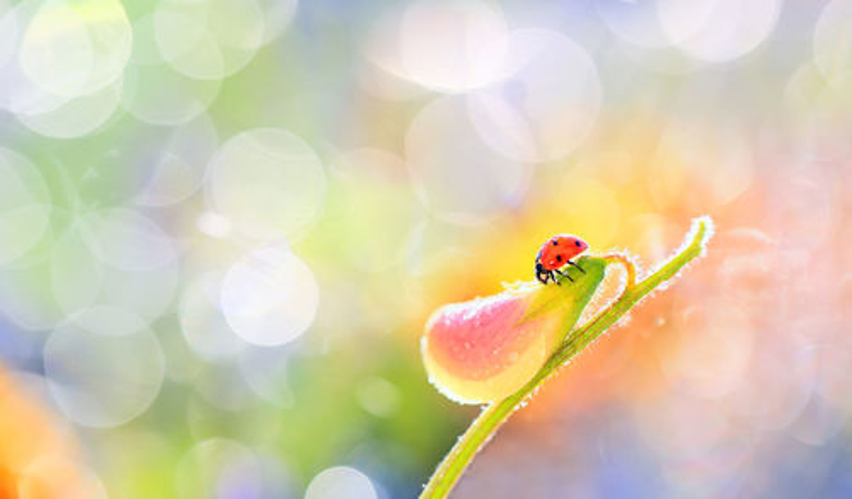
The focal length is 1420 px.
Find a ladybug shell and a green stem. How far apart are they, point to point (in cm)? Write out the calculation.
Ladybug shell: at (559, 251), depth ~ 16.5 cm
Green stem: at (558, 361), depth ~ 14.5 cm
Difference across the image ~ 1.1 cm
Depth difference = 16.5 - 14.5 = 2.0 cm
Total distance = sqrt(difference across the image**2 + depth difference**2) = sqrt(1.1**2 + 2.0**2) = 2.3 cm
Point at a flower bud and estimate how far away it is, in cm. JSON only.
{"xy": [505, 334], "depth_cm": 14.7}
